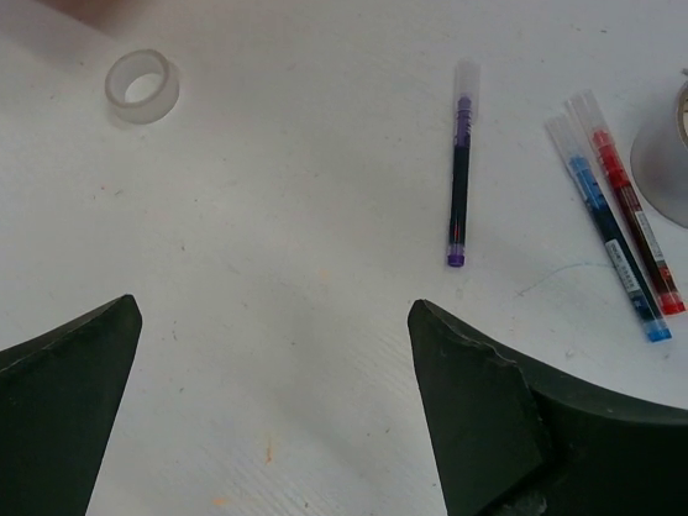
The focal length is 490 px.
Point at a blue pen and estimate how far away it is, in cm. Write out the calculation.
Pixel: (560, 130)
Edge pixels: (556, 118), (663, 340)
Apparent size = sqrt((663 - 556)**2 + (340 - 118)**2) = 246 px
Actual size ~ 14.1 cm
Depth = focal length * actual size / apparent size = 490 * 14.1 / 246 = 28.1 cm
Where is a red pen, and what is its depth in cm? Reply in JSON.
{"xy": [584, 108], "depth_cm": 29.6}
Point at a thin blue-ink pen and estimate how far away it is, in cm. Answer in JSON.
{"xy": [467, 74], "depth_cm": 32.2}
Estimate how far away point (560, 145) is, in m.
0.292
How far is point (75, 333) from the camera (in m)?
0.110
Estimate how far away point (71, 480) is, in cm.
10.5
